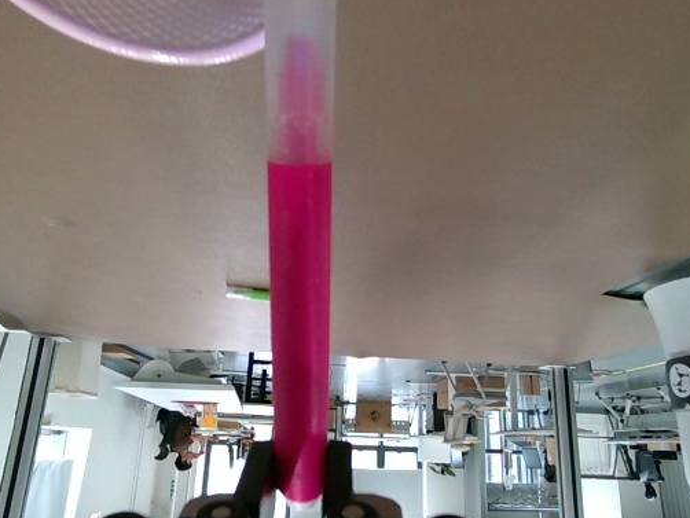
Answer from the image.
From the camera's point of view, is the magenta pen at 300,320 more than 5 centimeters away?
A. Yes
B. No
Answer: A.
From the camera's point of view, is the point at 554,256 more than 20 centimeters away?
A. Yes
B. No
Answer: A.
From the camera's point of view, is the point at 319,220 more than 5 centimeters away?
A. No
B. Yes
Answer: B.
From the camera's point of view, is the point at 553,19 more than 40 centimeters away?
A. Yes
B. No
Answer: B.
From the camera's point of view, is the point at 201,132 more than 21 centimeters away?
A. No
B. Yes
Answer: B.
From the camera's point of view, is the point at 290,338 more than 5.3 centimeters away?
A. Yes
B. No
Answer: A.
